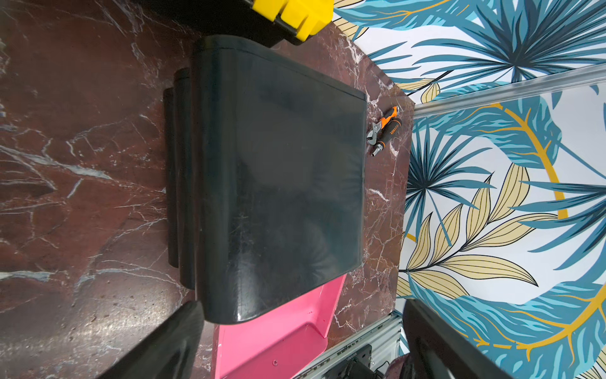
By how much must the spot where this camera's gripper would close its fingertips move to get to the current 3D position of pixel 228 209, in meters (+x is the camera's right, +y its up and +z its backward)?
(-0.052, 0.037, -0.056)

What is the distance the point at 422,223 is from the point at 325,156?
723 millimetres

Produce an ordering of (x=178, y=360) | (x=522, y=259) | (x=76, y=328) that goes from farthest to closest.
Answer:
(x=522, y=259) > (x=76, y=328) > (x=178, y=360)

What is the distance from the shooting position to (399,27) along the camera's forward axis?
47.1cm

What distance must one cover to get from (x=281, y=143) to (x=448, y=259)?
776 mm

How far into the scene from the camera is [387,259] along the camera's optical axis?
0.704 m

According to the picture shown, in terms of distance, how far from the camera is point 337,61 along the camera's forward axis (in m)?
0.486

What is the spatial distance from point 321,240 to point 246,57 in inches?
6.17

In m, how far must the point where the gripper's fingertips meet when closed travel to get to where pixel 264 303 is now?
0.085

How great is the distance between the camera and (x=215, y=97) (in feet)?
0.473

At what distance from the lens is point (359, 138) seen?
24.0 cm

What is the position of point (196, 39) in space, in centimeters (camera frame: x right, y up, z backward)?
(-14.5, 19.2, -29.1)

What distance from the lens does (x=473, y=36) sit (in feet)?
1.541

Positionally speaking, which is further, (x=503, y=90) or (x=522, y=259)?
(x=503, y=90)

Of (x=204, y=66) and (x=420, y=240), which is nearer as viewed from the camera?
(x=204, y=66)

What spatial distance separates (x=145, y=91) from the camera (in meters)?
0.257

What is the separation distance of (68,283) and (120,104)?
0.189 metres

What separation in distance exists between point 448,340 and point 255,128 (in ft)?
0.488

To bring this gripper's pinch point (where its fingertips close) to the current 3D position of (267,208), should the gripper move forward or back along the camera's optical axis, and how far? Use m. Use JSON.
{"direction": "forward", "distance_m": 0.072}

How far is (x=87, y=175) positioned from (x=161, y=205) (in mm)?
76

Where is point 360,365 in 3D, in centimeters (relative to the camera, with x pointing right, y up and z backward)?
(16.1, -45.3, -57.9)

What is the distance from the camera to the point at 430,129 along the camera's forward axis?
2.585 feet

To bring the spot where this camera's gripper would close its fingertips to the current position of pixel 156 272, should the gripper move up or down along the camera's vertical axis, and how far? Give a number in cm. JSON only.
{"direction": "down", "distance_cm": 5.1}

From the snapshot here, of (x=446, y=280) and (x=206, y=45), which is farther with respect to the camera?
(x=446, y=280)

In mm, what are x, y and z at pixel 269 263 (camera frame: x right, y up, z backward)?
(-26, -56, -169)

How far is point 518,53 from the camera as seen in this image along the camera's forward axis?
505mm

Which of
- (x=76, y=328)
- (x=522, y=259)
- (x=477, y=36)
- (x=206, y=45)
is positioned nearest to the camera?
(x=206, y=45)
